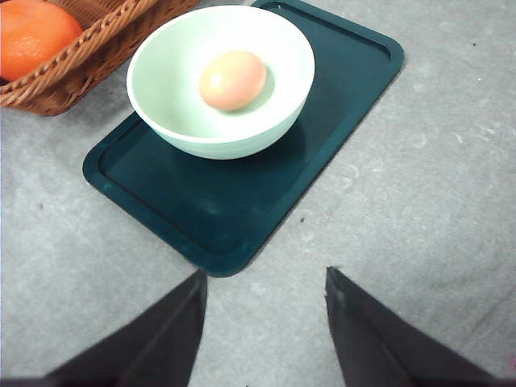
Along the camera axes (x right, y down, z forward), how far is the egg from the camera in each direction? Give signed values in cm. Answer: (-2.6, -8.6, 28.3)
